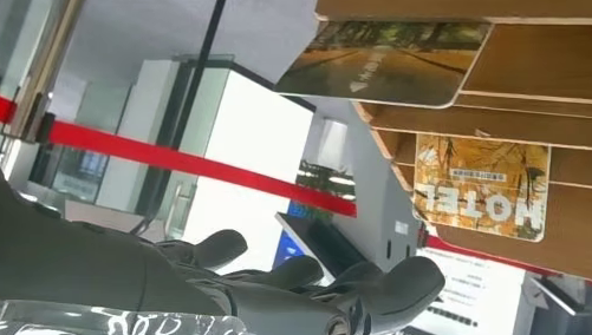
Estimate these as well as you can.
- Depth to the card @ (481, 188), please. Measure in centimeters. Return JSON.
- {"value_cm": 18.3}
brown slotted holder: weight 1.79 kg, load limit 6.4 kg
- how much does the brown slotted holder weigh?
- 1.79 kg
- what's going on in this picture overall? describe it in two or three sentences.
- a dark robotic hand reaches in along the bottom of the view, with cards held in a brown slotted holder at the upper right. behind them is a bright indoor space with glass panels, a red stripe running across and white walls. the scene looks tilted, and the lettering on one card appears upside down.
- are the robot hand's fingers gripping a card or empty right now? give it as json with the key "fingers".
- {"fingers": "empty"}
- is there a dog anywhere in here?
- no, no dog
